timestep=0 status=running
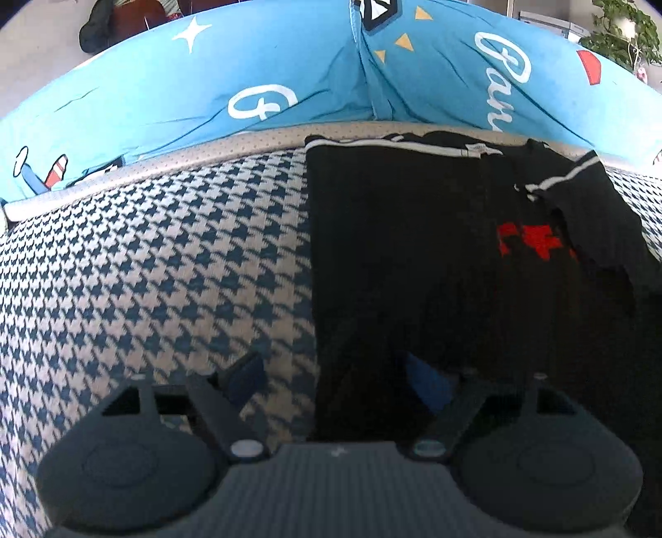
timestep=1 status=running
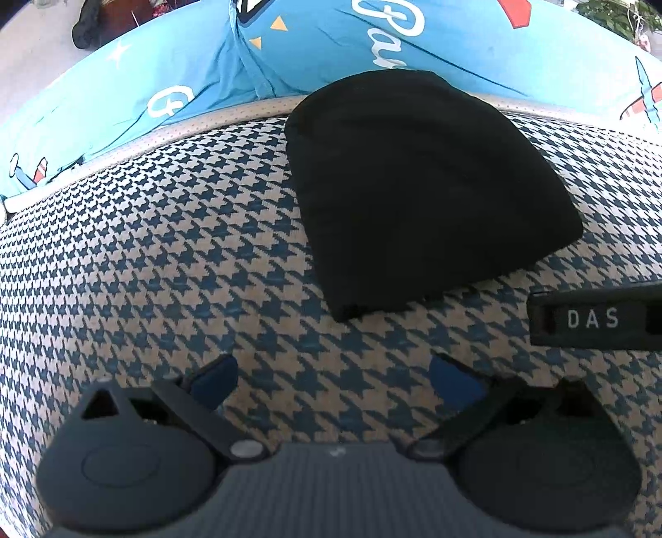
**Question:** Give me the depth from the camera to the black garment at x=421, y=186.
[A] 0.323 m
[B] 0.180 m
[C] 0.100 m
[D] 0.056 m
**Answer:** [B] 0.180 m

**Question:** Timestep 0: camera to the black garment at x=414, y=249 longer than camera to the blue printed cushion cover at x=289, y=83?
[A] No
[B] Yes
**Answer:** [A] No

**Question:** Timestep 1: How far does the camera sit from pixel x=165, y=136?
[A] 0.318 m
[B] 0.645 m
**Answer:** [A] 0.318 m

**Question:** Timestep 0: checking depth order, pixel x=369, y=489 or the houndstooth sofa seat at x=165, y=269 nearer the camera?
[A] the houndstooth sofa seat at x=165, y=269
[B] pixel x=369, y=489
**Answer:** [B] pixel x=369, y=489

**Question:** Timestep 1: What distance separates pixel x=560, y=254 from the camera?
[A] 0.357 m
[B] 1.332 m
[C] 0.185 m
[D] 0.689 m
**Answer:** [C] 0.185 m

